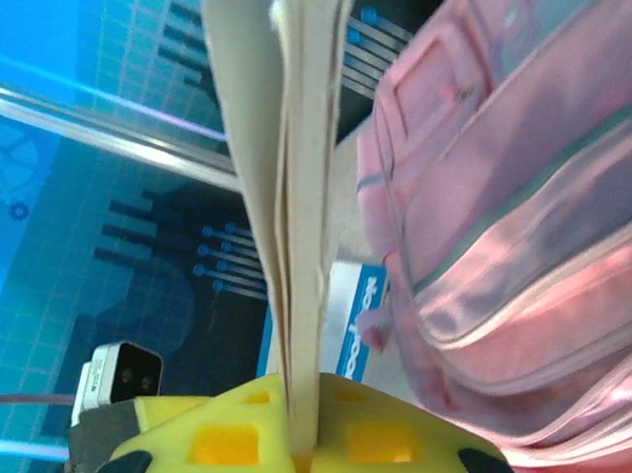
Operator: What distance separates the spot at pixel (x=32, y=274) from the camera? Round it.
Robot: about 28 inches
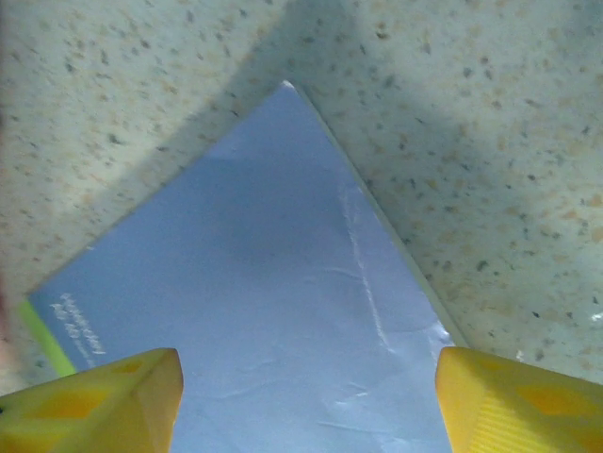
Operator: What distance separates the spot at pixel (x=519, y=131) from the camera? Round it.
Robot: about 4 inches
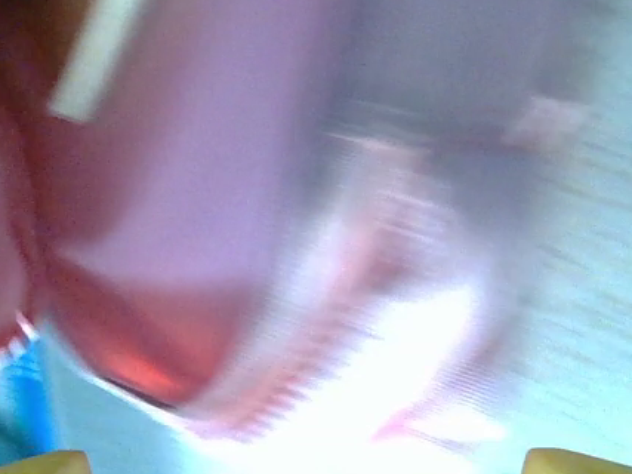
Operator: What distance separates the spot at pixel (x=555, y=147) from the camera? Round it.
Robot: about 6 inches
